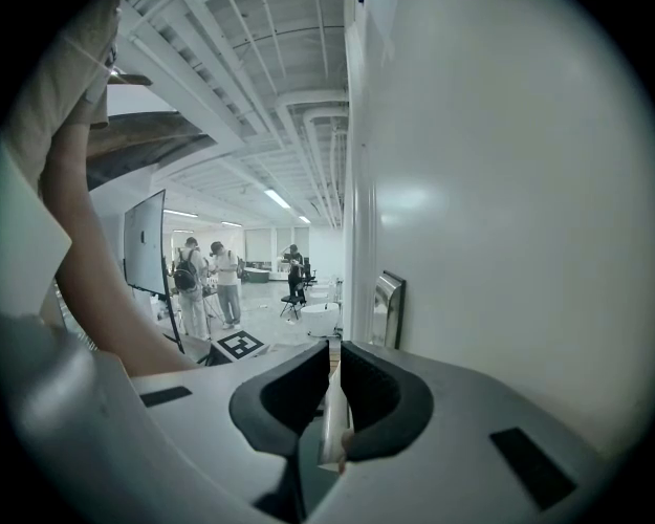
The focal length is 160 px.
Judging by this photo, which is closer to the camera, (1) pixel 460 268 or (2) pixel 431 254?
(1) pixel 460 268

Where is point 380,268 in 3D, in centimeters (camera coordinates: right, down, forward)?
(7.6, 1.0, 21.7)

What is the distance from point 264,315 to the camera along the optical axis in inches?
127.93

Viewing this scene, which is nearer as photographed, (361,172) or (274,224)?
(361,172)

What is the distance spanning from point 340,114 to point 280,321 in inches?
131.63

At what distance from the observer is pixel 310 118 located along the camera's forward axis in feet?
3.199

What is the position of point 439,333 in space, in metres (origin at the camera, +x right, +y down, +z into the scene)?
(0.064, 0.041, 0.074)

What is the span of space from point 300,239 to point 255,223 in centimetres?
134.4

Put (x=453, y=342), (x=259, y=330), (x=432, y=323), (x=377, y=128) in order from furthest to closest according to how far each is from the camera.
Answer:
(x=259, y=330) → (x=377, y=128) → (x=432, y=323) → (x=453, y=342)

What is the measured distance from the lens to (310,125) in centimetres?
105.1

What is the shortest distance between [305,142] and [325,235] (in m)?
2.942

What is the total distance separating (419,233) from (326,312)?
8.499 ft

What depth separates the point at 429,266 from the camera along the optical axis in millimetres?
91

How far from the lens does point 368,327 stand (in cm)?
27.3

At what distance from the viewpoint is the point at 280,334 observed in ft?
8.583

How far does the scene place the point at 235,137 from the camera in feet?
3.988

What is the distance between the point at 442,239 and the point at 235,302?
11.024ft

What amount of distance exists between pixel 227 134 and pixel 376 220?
1828mm

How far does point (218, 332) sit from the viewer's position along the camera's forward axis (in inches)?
96.73

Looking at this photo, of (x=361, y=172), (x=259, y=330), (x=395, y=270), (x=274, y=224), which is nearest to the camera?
(x=395, y=270)

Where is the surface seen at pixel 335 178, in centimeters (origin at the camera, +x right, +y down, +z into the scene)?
(12.2, -125.0, 219.9)

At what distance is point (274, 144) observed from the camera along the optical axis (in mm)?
1419

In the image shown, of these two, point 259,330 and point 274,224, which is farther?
point 274,224
